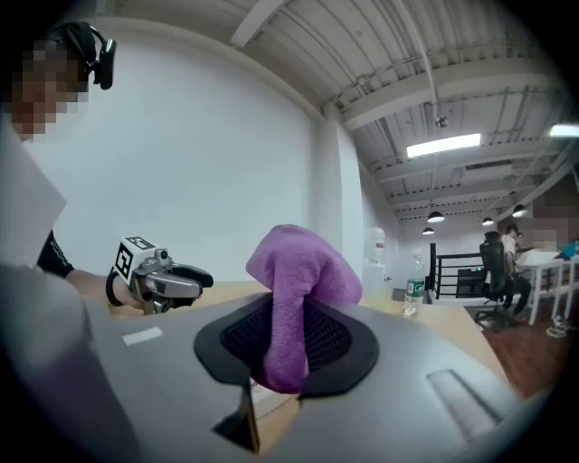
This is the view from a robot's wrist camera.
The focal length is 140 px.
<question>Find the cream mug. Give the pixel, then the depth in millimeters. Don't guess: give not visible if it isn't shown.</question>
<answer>not visible</answer>
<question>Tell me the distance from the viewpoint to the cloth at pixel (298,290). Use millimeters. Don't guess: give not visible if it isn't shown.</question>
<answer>88 millimetres</answer>
